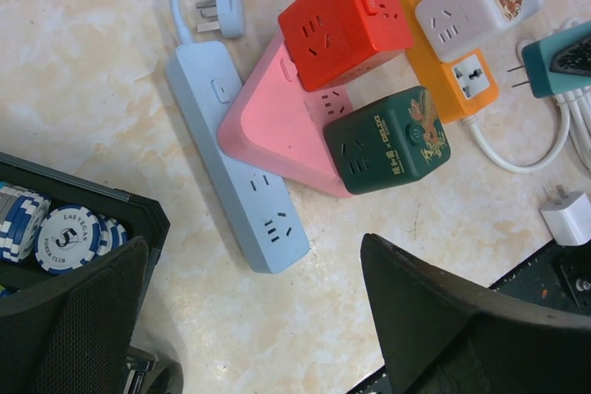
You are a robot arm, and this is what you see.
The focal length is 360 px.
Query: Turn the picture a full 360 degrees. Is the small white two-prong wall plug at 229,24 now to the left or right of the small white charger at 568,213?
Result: left
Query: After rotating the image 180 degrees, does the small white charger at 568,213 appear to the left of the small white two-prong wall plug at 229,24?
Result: yes
